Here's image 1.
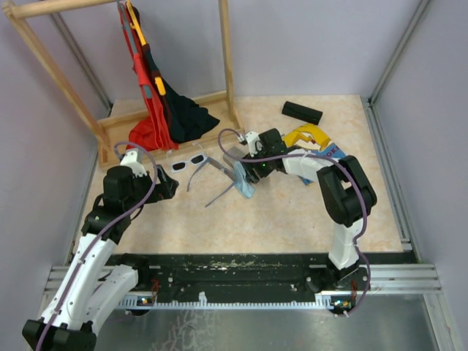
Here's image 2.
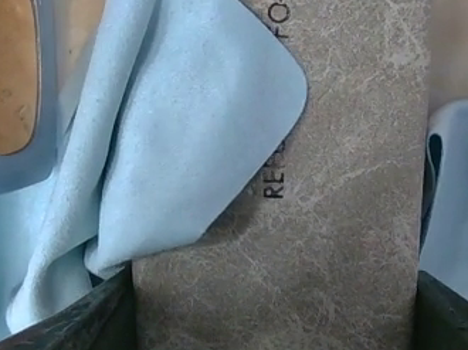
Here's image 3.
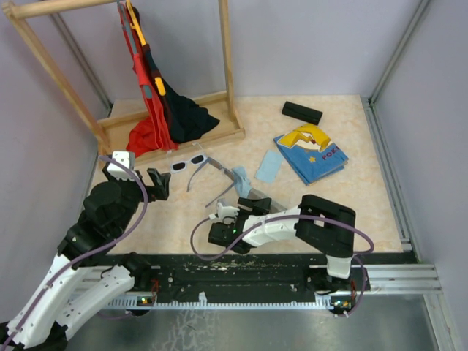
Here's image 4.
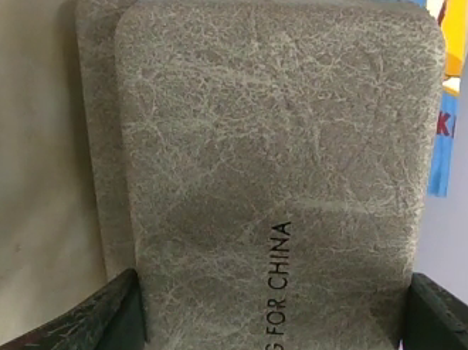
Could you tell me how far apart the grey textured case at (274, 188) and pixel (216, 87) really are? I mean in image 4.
24 millimetres
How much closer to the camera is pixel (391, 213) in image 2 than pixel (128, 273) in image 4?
21 millimetres
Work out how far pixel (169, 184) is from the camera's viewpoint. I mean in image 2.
118 millimetres
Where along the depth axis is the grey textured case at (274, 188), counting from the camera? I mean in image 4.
117 millimetres
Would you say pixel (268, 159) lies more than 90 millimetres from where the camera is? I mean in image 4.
yes
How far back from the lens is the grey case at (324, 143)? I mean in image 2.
118 millimetres
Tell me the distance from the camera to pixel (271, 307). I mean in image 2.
125 millimetres
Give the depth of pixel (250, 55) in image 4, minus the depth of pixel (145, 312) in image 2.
-22 millimetres
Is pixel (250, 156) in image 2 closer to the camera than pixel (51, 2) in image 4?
yes
